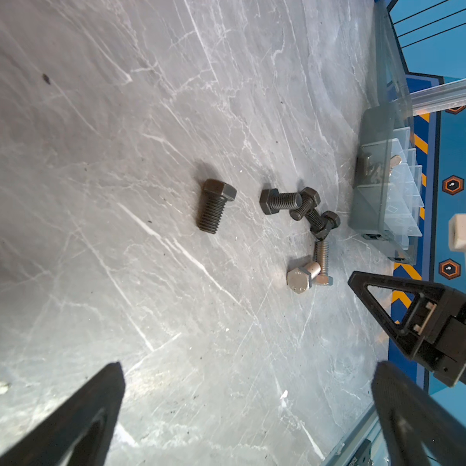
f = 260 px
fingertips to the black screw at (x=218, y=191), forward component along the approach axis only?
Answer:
Still 10.6 centimetres.
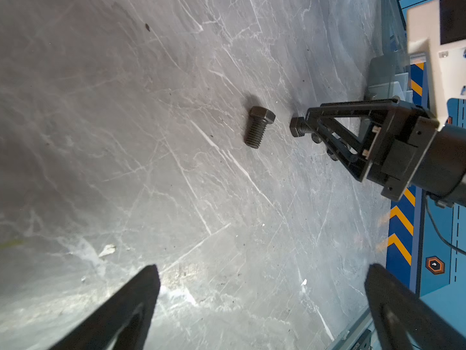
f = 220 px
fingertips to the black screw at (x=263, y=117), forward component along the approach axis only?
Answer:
Still 12.3 centimetres.
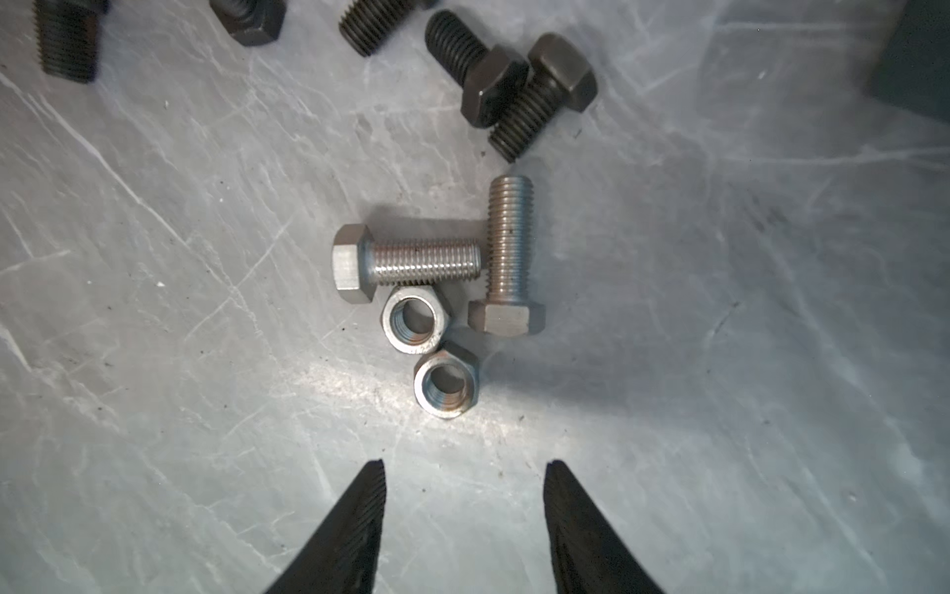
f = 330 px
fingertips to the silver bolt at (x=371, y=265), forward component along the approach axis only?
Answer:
Still 4.4 centimetres.
